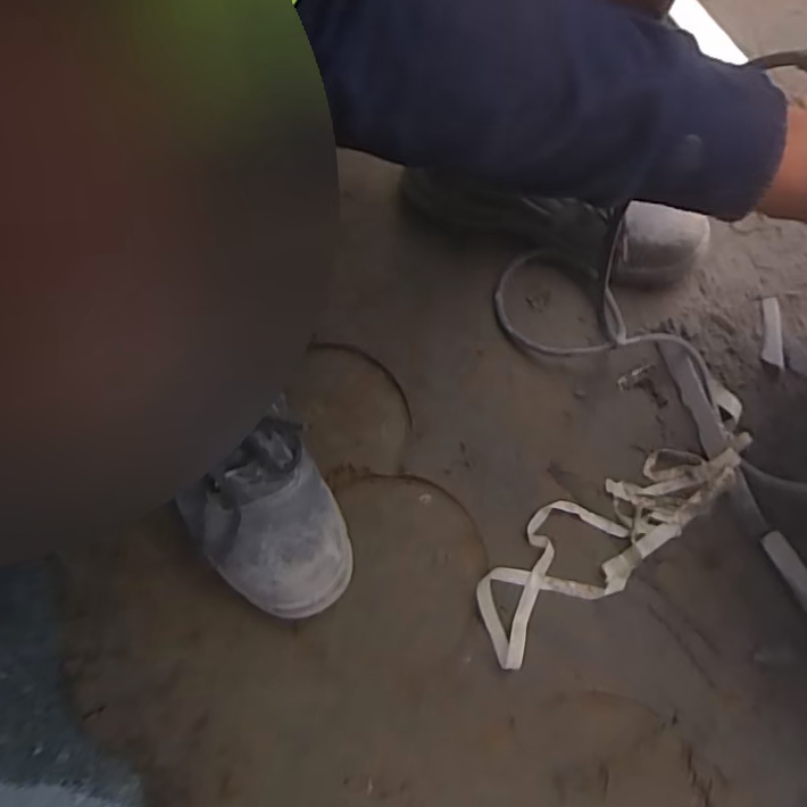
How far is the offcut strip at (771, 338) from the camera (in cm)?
61.9
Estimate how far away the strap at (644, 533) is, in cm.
54.3
